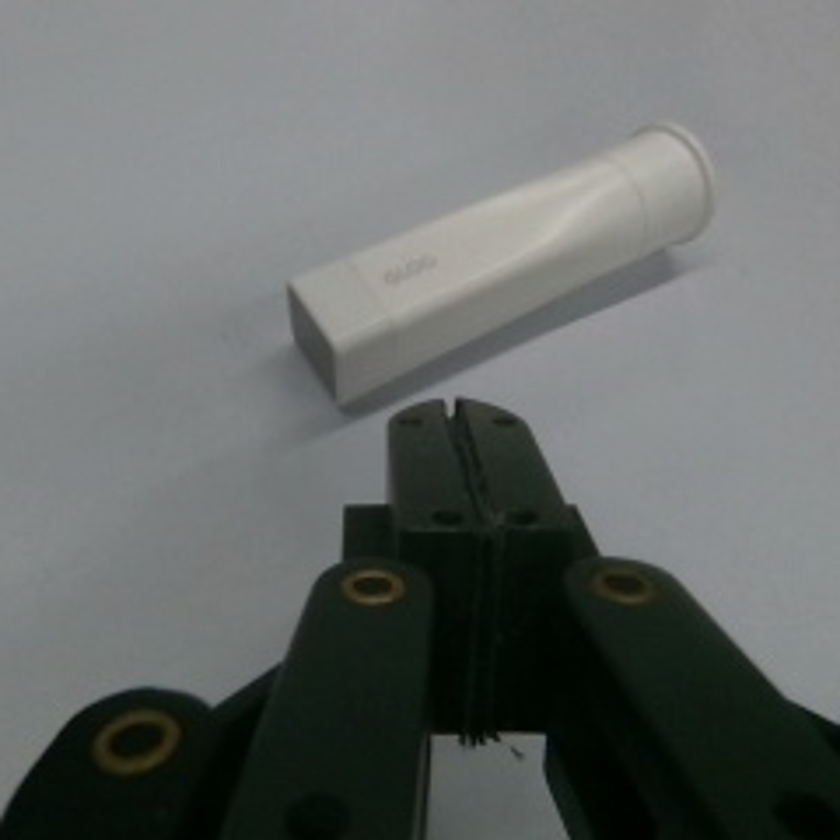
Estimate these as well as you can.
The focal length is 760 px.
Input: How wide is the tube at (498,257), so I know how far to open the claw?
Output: It's about 2 cm across.
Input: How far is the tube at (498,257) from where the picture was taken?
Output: The camera is 14 cm from the tube at (498,257).
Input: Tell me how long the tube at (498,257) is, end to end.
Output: About 9 cm.
